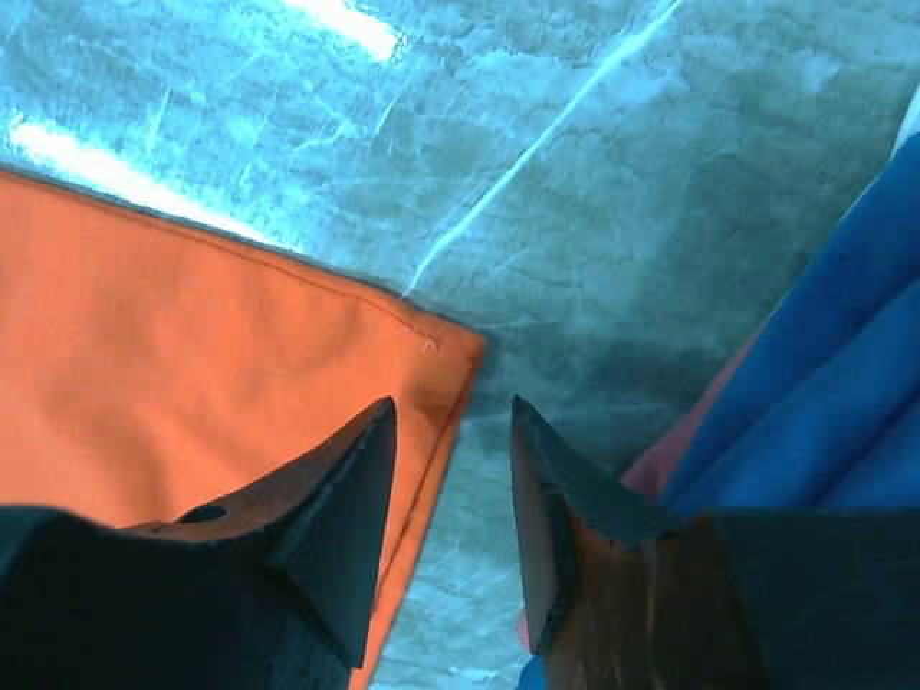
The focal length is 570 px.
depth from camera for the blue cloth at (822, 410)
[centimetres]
9.9 cm
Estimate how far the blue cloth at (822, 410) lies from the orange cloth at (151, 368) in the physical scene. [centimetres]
17.1 cm
